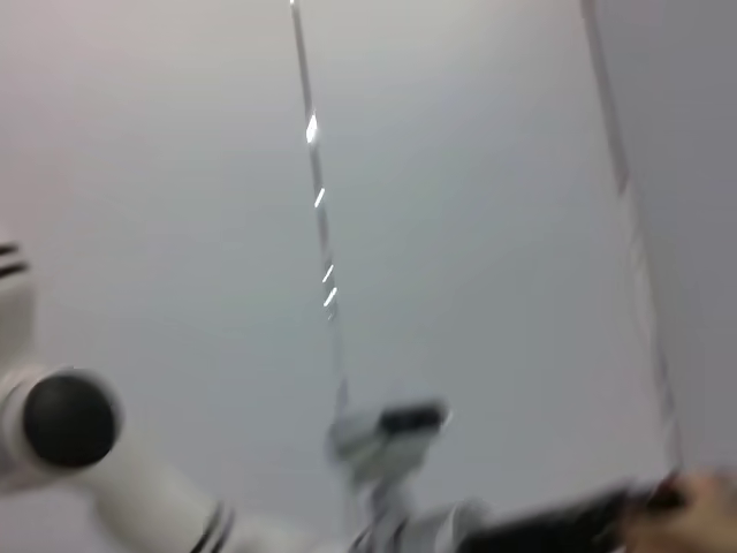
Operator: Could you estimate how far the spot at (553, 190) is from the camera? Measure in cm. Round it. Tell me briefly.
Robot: Looking through the camera, the spot at (553, 190) is about 95 cm away.
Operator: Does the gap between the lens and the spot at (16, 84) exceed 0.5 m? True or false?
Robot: True.
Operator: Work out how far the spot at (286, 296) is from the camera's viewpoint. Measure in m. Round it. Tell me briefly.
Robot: The z-distance from the camera to the spot at (286, 296) is 0.87 m.
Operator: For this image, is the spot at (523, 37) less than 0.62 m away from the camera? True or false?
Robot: False.
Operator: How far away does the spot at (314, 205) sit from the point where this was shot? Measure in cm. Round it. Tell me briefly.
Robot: In camera coordinates, the spot at (314, 205) has a depth of 89 cm.
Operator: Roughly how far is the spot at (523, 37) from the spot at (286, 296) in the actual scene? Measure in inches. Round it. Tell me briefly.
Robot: The spot at (523, 37) and the spot at (286, 296) are 19 in apart.
